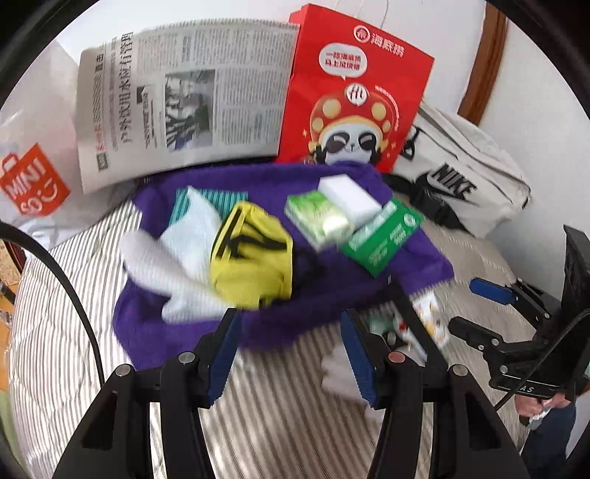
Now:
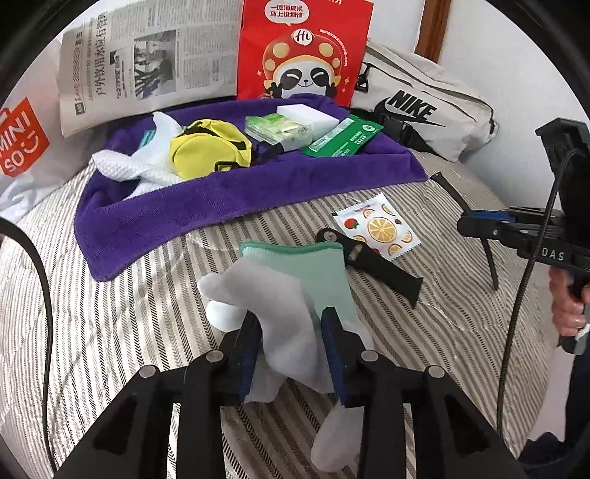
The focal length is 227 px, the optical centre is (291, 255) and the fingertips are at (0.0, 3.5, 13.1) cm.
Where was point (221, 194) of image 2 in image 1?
[265, 334]
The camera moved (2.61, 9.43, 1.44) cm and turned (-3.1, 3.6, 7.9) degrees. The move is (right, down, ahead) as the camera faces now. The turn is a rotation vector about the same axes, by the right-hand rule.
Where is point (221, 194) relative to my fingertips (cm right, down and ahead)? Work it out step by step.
Same point in image 1: (265, 334)
Lens distortion: small
Corrected for the turn = (265, 334) rotated by (3.1, -3.6, -7.9) degrees = (261, 325)
Shift in y = 325 - 194 = 131 px
Pixels from centre = 325 - 255 = 70 px
Depth = (focal length * move down - pixels from centre * move ahead) / shift = (227 * 9.43 - 70 * 1.44) / 131 = (2140.61 - 100.8) / 131 = 2039.81 / 131 = 15.6 cm
Right of the camera: about -5.1 cm
Down from the camera: about -4.4 cm
Offset = (right, down, depth) - fingertips = (-5.1, -4.4, 15.6) - (0.0, 3.5, 13.1) = (-5.1, -7.9, 2.5) cm
Would the fingertips close on that exact spot? no
